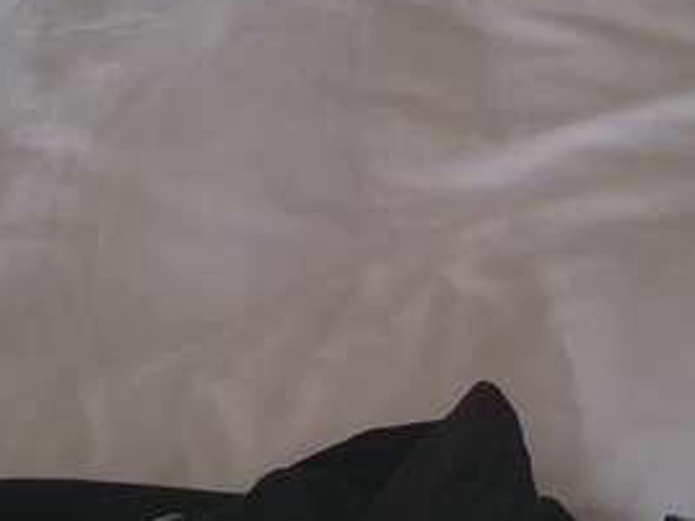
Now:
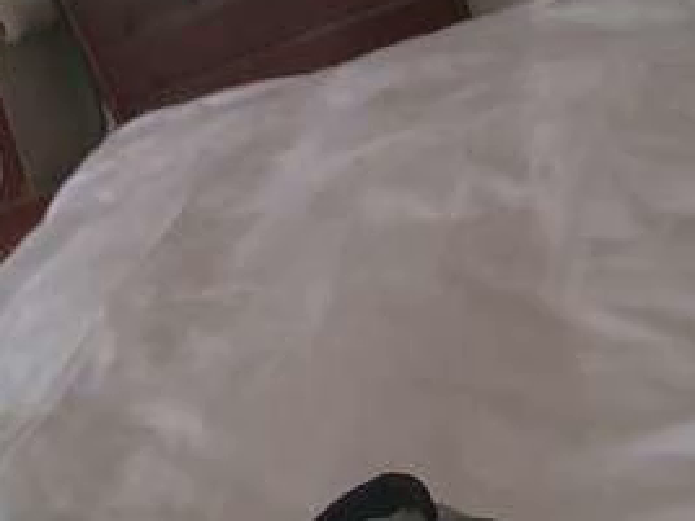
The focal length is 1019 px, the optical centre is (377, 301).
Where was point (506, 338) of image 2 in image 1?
[419, 46]
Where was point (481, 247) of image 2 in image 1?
out of view
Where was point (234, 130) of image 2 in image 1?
out of view
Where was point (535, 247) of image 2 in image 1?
out of view
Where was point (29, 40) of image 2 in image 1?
out of view
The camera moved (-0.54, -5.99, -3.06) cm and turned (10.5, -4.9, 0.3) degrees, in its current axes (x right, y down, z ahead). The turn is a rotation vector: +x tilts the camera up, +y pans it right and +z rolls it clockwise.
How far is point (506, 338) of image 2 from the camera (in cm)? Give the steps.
Same point in image 1: (419, 46)
Lens distortion: small
Without the rotation = (419, 46) rotated by (-10.5, 4.9, -0.3) degrees = (504, 236)
Parallax in y = 236 - 338 = -102 px
Pixels from centre = 236 - 301 = -65 px
Depth = (focal length * move down - pixels from centre * move ahead) / parallax = (1019 * (-5.99) - (-65) * (-3.06)) / (-102) = (-6103.81 - 198.9) / (-102) = -6302.71 / (-102) = 61.8 cm
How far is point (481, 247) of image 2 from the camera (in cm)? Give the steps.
Same point in image 1: out of view, so can't triangulate
Estimated depth ≈ 74.4 cm
